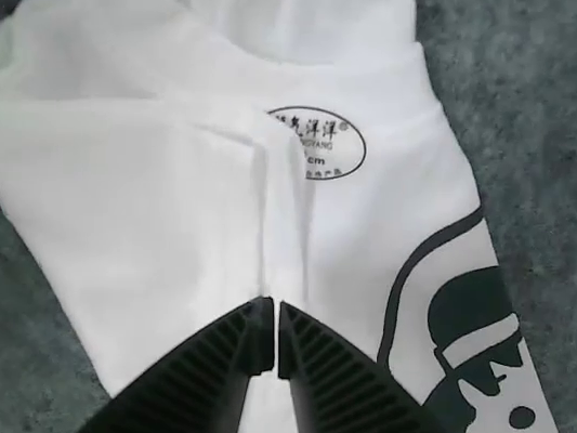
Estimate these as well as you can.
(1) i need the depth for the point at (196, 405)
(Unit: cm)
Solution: 9 centimeters
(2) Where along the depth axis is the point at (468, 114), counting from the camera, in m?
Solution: 0.15 meters
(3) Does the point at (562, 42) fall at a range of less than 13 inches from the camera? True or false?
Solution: true
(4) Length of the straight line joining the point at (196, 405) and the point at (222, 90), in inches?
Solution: 3 inches
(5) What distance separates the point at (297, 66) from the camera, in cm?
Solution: 14 centimeters
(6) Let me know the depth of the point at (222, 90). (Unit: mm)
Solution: 139 millimeters
